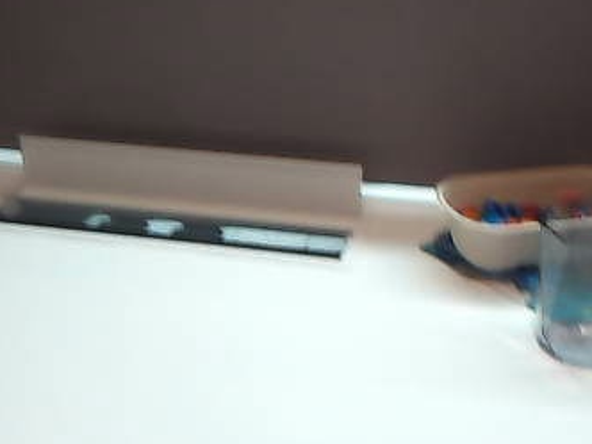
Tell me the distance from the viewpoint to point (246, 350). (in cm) 60.7
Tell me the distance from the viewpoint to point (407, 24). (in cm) 73.7
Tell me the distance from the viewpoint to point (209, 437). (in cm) 52.2
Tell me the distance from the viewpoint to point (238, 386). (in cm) 56.9
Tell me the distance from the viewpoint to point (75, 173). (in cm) 87.0
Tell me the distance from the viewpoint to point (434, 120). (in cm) 77.4
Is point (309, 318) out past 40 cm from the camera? Yes.
